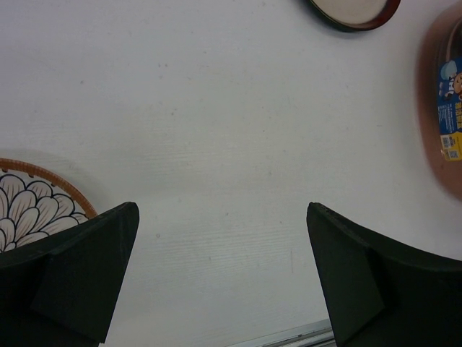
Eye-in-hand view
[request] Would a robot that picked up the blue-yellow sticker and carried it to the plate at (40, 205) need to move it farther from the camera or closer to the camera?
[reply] closer
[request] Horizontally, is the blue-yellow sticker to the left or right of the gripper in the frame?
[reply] right
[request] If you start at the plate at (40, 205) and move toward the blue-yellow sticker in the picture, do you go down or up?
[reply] up
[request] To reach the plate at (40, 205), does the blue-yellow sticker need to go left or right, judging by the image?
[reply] left
